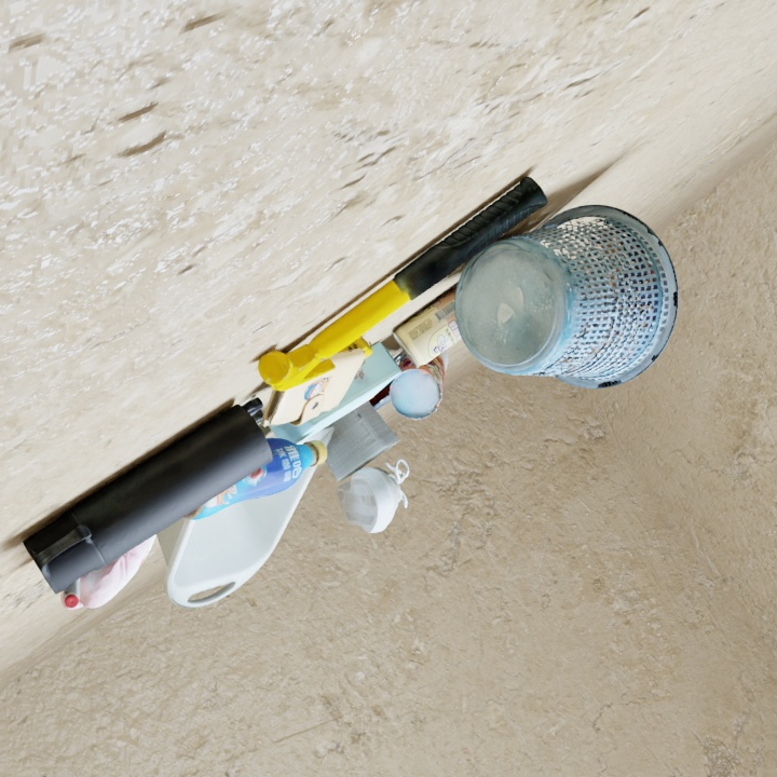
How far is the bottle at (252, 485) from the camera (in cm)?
111.2
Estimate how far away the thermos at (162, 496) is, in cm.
94.3
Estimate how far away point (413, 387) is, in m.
1.341
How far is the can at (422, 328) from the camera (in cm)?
125.6
